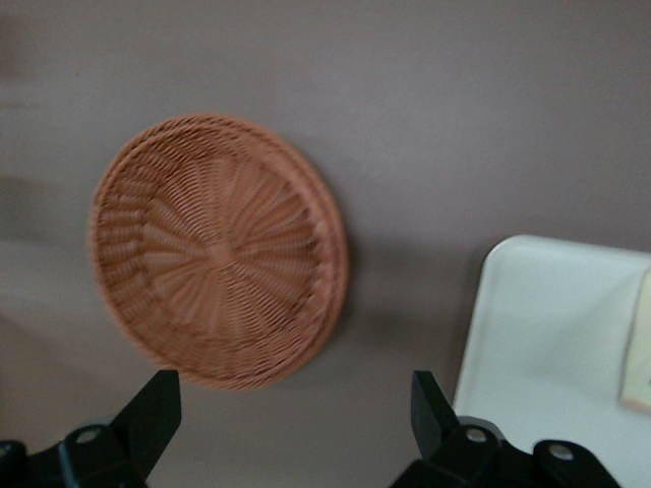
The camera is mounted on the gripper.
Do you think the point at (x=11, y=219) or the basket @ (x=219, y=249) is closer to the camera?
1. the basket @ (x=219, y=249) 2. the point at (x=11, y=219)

1

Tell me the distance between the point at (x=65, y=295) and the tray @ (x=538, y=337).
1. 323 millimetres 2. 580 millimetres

2

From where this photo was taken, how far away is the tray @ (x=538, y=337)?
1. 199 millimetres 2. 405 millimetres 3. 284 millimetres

2

